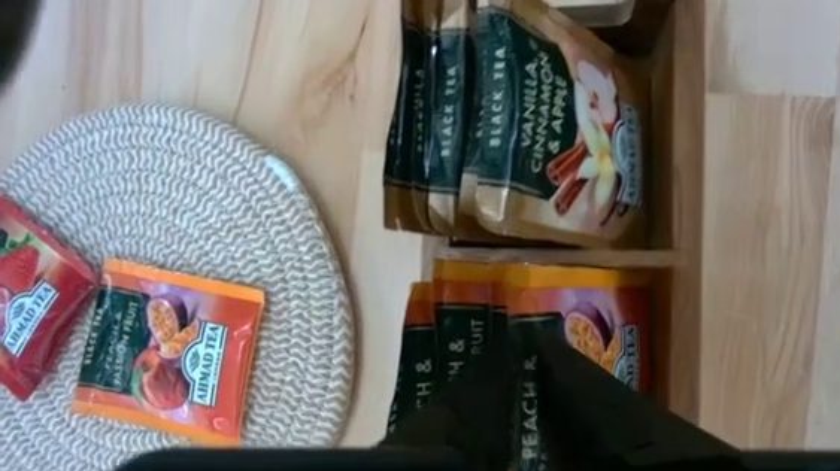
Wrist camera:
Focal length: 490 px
Give the distance from the end effector fingertips to the red strawberry sachet.
8.6 inches.
